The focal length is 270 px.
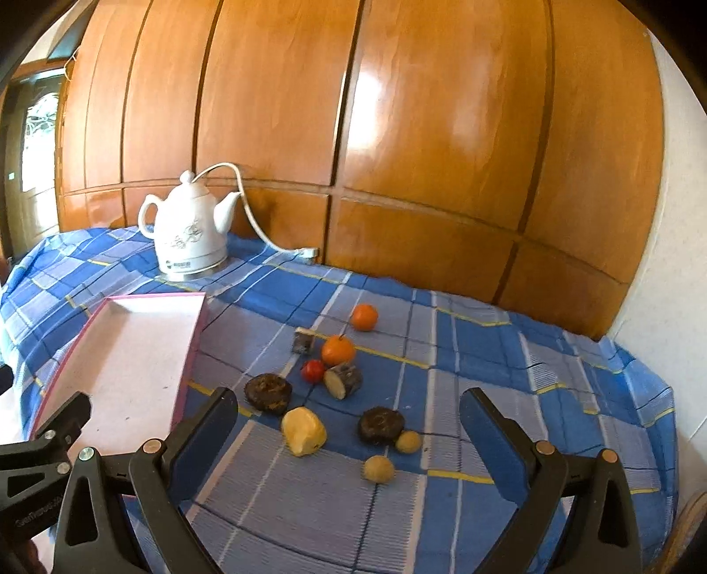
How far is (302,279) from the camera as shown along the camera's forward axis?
1.600 ft

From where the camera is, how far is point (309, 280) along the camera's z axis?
0.489 metres

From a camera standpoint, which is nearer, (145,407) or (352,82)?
(145,407)

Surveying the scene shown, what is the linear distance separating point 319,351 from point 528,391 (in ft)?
1.000

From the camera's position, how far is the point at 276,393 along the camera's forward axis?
246 millimetres

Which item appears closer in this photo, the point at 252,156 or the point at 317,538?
the point at 317,538

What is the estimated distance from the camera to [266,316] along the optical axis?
381 millimetres

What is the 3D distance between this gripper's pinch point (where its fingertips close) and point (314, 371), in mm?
165

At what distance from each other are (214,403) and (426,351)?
0.326 m

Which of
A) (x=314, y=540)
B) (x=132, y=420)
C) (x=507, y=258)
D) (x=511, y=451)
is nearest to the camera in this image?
(x=511, y=451)

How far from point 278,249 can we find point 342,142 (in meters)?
0.243

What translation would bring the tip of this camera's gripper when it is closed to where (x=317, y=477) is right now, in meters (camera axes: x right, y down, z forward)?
(-0.027, 0.108, 0.071)

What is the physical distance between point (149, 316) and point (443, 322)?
1.539 ft

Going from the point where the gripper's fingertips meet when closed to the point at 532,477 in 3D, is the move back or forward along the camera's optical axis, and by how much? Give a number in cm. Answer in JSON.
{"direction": "back", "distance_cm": 7.8}

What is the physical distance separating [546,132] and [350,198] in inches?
16.71

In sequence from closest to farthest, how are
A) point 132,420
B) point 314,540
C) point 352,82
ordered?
point 314,540
point 132,420
point 352,82

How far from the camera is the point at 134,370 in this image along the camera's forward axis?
24.3cm

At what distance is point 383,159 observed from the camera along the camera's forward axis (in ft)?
1.459

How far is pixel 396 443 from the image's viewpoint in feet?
0.758

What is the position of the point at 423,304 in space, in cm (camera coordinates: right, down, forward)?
(13.4, -0.6, 47.1)

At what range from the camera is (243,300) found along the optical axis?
0.401 meters

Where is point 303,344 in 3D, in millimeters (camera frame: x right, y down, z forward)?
(-52, 42, 315)

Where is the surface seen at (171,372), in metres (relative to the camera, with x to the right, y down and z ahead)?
(-0.200, 0.073, 0.256)

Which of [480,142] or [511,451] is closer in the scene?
[511,451]

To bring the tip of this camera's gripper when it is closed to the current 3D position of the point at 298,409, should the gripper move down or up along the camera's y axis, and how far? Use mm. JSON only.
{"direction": "down", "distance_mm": 57}

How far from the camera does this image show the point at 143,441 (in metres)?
0.177

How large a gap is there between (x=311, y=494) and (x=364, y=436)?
0.074 m
